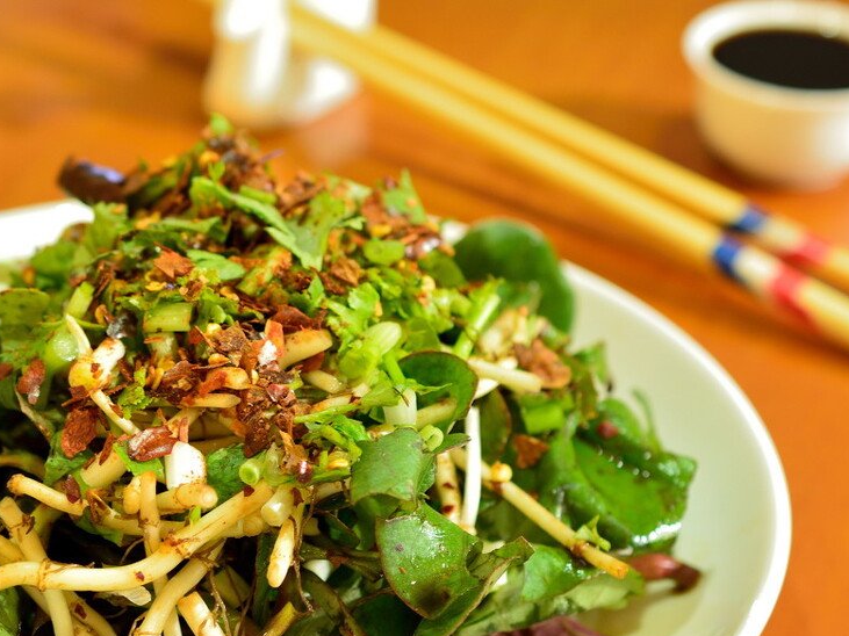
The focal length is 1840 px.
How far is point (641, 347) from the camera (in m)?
0.411
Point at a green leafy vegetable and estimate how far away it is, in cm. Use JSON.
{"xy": [518, 265], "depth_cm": 40.2}
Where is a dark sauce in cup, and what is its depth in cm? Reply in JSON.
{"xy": [799, 59], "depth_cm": 52.7}
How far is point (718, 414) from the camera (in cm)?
38.9
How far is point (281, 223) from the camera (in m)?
0.359
